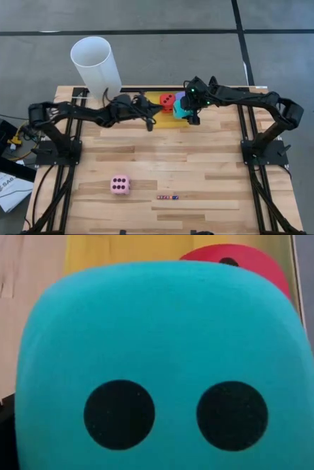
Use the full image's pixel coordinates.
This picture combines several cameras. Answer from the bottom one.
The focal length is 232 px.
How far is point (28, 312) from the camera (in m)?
0.21
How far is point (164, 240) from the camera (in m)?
0.25
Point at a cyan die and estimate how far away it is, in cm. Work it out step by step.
Pixel: (165, 363)
Edge pixels: (18, 357), (312, 357)
Size in pixels = 312 - 18 = 294 px
True size ≈ 7.5 cm
Depth = focal length · true size / size in pixels = 232 · 7.5 / 294 = 5.9 cm
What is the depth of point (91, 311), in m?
0.05
